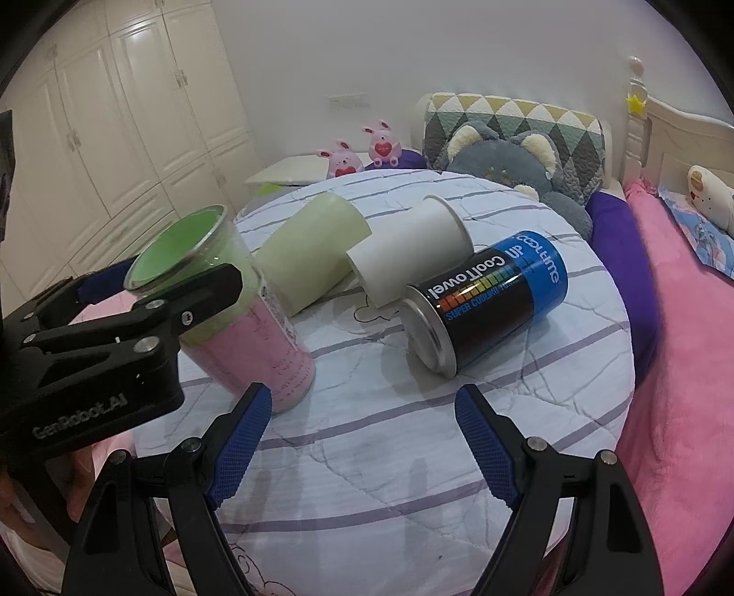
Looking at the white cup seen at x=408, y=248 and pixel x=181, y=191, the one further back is pixel x=181, y=191.
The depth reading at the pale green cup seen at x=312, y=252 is 225 mm.
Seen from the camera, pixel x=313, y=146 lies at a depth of 1494 mm.
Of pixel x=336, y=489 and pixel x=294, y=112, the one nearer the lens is pixel x=336, y=489.
